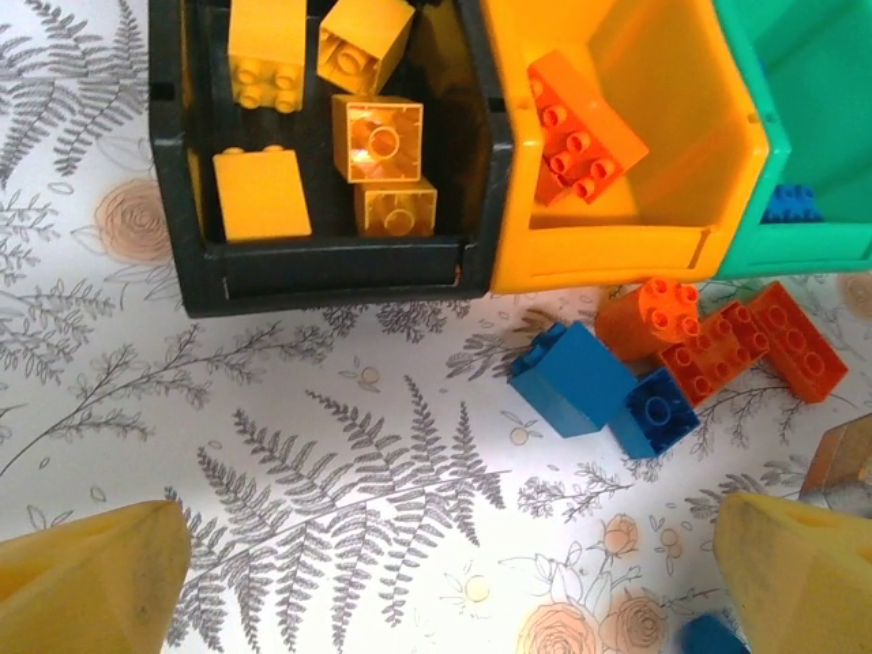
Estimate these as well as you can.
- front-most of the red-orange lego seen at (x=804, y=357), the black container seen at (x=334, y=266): the black container
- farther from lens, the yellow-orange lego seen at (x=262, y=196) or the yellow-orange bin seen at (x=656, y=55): the yellow-orange bin
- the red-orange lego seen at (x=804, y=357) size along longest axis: 2.6 in
